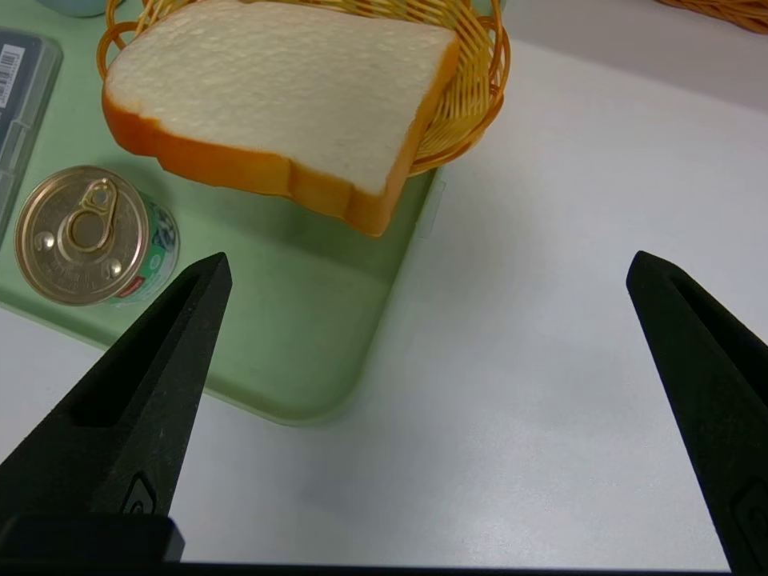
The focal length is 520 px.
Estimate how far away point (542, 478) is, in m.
0.246
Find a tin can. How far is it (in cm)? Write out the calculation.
Location: (95, 234)
Edge pixels: (95, 302), (98, 167)
Size in pixels = sqrt((98 - 95)^2 + (302 - 167)^2) = 135 px
Real size ≈ 6.4 cm
Distance = focal length * real size / size in pixels = 520 * 6.4 / 135 = 24.7 cm
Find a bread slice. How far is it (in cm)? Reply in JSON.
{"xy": [273, 94], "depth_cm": 20.1}
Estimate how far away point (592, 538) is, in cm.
24.1
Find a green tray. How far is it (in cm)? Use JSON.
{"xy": [312, 270], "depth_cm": 26.5}
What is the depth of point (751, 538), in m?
0.075
